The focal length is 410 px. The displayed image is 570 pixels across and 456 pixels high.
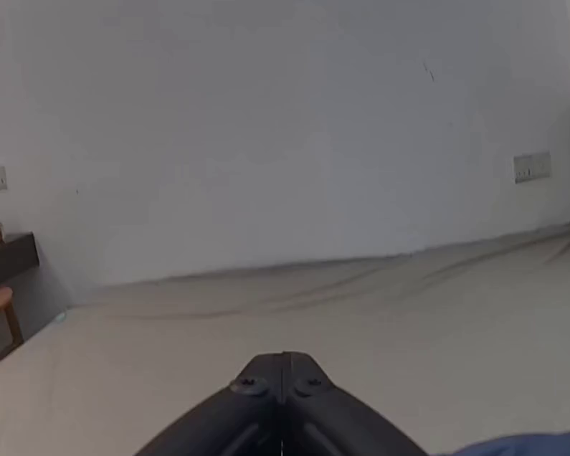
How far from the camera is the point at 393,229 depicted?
56.58 inches

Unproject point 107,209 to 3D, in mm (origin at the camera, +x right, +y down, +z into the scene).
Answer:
(-669, -58, 1448)

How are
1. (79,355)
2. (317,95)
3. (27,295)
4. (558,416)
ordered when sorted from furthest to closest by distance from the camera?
(27,295), (317,95), (79,355), (558,416)

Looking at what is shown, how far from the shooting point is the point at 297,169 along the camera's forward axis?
1401mm

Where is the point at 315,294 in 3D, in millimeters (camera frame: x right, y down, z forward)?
(88, 197, 1193)

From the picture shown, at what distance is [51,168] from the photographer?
4.655 feet

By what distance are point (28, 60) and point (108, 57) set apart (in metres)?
0.38

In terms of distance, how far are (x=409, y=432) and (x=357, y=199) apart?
3.090ft

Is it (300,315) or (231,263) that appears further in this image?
(231,263)

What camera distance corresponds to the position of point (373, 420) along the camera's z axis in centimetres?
8.0

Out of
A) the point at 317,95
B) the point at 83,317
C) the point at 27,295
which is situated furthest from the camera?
the point at 27,295

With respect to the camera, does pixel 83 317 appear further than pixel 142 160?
No

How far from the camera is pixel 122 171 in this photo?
4.647 feet

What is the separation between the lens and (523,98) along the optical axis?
1.33 metres

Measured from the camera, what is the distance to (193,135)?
138.4 cm

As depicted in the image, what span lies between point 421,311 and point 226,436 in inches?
39.10

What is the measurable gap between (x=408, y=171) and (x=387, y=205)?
0.464ft

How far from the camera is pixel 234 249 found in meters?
1.47

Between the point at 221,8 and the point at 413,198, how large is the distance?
38.23 inches

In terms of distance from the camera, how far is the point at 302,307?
1.12m

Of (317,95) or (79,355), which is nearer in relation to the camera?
(79,355)

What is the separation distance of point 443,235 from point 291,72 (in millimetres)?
808

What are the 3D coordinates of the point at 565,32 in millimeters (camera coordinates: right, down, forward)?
(1146, -754, 1261)
